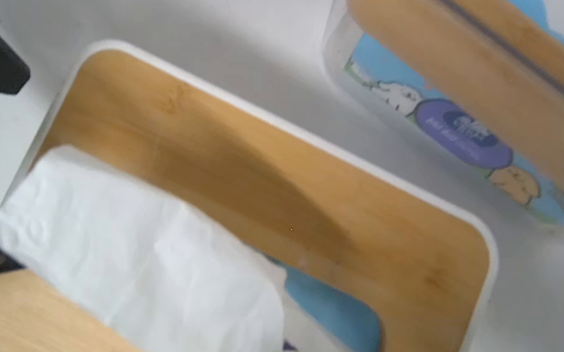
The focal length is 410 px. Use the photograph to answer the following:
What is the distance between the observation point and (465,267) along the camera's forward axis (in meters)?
0.155

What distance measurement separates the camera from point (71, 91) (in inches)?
6.06

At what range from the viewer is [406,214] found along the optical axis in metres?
0.156

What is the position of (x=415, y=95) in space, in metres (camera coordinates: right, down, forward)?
(0.064, -0.036, 0.202)

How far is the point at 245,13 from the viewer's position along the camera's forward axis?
9.46 inches

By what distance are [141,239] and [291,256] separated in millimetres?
65

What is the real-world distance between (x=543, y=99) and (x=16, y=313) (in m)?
0.209

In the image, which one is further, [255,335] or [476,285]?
[476,285]

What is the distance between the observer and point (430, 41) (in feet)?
0.553

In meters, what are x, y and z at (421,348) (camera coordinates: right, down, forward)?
(0.051, 0.059, 0.151)

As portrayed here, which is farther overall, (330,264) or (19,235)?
(330,264)

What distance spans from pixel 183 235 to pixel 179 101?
0.066 metres

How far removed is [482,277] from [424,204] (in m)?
0.033

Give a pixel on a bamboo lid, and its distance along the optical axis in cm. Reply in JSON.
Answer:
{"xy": [412, 272], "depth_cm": 15.4}

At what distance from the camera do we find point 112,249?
0.327 ft

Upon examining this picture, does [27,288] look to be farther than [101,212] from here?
Yes

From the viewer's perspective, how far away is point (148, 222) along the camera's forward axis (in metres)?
0.104

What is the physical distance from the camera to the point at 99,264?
0.323 feet
